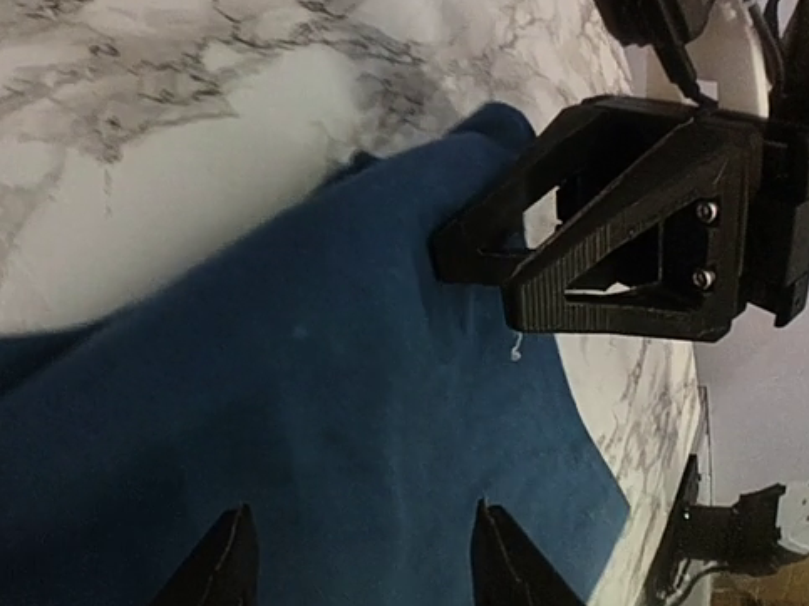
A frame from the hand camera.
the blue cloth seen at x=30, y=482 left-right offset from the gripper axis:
Left by 7 cm.
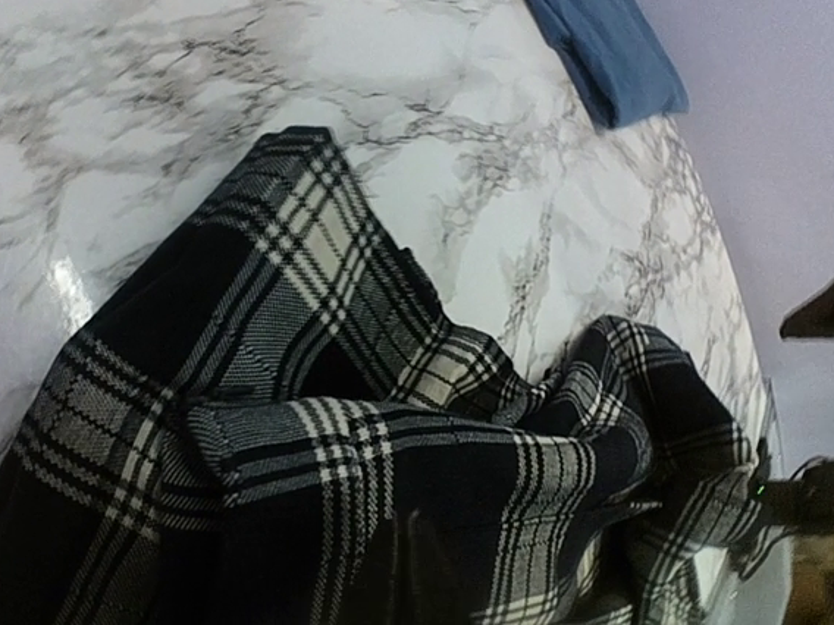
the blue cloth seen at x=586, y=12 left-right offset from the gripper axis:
Right by 16 cm.
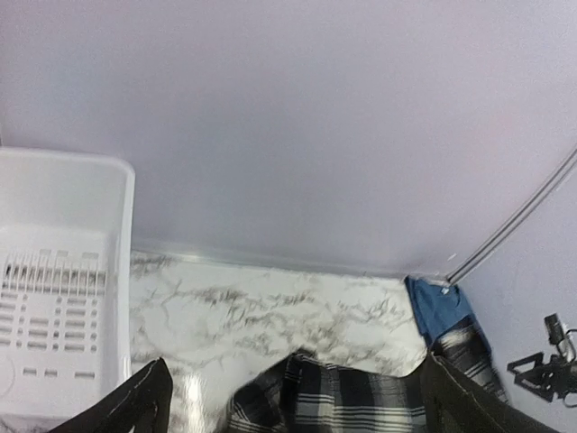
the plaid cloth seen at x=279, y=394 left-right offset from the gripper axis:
Left by 2 cm.
